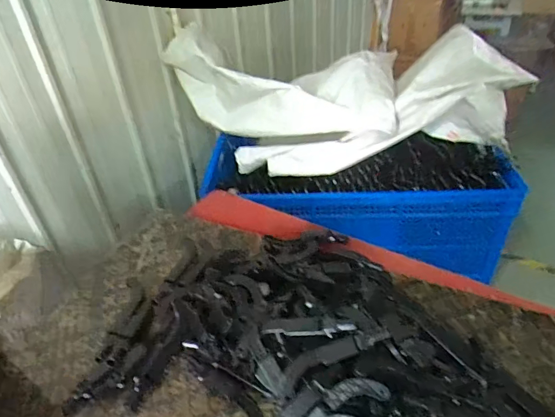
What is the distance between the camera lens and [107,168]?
1400 mm

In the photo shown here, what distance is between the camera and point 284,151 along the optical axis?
132.0 cm

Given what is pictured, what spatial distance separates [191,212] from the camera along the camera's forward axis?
1.031 meters

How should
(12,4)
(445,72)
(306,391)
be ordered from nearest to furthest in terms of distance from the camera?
1. (306,391)
2. (12,4)
3. (445,72)

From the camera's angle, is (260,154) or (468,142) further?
(260,154)

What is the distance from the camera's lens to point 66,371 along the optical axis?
0.709m

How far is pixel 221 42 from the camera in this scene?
165.4 cm

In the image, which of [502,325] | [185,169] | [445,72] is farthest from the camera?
[185,169]

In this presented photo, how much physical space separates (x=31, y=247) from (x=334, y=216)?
945 mm

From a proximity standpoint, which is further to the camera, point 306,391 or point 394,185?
point 394,185

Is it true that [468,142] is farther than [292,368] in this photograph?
Yes

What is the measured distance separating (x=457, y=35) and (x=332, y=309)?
0.994 m

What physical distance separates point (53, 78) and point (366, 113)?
89.8cm

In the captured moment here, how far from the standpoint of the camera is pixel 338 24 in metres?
2.219

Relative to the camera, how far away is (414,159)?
4.327 feet

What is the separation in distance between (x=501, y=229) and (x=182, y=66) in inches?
43.71

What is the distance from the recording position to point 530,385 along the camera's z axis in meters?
0.656

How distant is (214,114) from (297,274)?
80.4 cm

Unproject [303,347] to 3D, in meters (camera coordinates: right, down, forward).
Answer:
(0.038, 0.208, 0.630)

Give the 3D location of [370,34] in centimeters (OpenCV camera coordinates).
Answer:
(53.5, -100.3, 245.1)

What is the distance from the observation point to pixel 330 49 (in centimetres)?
224.7

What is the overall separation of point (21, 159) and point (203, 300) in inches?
31.80

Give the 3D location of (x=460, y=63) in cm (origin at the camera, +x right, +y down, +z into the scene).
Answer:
(51.4, -40.6, 119.9)
